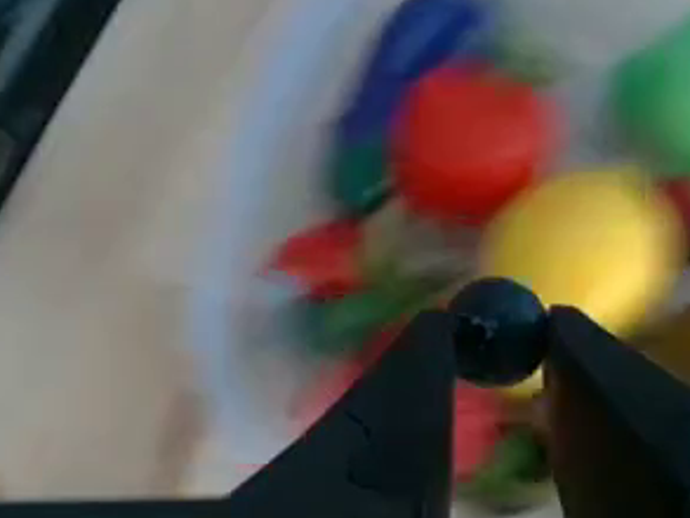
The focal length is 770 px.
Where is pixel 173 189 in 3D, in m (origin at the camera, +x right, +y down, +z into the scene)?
(-0.052, -0.022, 0.241)

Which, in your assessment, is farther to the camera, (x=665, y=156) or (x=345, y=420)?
(x=665, y=156)

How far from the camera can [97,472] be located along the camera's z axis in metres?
0.219

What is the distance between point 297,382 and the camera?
0.216 m

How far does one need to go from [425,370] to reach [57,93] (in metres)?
0.213

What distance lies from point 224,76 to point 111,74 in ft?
0.126

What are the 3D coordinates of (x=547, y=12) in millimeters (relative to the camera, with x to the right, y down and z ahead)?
(66, -80, 240)

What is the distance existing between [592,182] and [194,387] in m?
0.122

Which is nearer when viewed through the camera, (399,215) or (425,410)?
(425,410)

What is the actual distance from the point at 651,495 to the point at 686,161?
14.2 cm

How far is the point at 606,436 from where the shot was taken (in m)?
0.073

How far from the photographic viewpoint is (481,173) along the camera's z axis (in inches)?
6.90

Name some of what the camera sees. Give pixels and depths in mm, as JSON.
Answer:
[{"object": "small dark ball", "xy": [495, 333], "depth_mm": 103}]

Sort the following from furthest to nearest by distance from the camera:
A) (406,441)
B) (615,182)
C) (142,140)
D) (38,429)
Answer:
(142,140) → (38,429) → (615,182) → (406,441)

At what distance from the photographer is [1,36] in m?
0.246

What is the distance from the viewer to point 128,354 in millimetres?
227

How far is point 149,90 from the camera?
25.4 centimetres

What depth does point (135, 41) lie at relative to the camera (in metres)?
0.261
